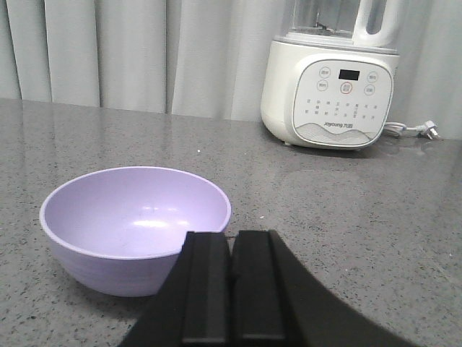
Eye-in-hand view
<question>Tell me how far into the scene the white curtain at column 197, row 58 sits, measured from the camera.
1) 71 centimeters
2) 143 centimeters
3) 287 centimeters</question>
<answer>1) 71 centimeters</answer>
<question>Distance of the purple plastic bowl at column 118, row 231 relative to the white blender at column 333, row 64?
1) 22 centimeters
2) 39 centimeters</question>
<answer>2) 39 centimeters</answer>
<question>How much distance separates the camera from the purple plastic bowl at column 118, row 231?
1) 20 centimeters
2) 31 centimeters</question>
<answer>2) 31 centimeters</answer>
